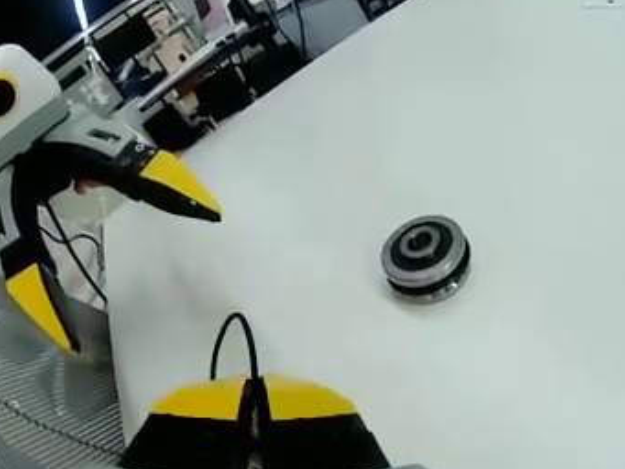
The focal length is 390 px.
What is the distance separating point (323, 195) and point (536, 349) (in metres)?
0.20

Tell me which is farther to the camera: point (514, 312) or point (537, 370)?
point (514, 312)

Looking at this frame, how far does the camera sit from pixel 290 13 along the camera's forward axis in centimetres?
219.7

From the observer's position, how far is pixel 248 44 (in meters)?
0.74

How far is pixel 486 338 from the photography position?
0.481 ft

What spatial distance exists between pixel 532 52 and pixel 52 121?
0.40 meters

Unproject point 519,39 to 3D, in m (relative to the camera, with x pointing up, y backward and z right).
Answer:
(0.189, -0.325, 0.225)

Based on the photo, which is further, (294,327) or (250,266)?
(250,266)

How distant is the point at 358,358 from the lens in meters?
0.17

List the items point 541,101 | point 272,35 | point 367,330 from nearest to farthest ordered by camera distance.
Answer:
point 367,330 → point 541,101 → point 272,35

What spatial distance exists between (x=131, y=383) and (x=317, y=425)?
0.20 meters

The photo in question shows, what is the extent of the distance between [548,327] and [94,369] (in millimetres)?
286

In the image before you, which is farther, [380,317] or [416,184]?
[416,184]

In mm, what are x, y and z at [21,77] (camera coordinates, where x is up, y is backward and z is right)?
(85, -156, -158)

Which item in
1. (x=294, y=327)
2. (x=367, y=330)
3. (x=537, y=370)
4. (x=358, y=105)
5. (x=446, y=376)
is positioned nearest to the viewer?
(x=537, y=370)

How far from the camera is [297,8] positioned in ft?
6.85

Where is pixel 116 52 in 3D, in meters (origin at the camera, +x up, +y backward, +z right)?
(1.514, -2.669, -1.596)

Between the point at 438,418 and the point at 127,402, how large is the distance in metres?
0.19

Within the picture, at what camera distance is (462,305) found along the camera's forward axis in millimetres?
165

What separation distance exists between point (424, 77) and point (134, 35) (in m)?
3.21

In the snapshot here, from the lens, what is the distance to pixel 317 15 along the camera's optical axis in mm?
2054

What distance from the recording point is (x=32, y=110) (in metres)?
0.17

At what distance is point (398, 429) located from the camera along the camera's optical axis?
13.6 centimetres
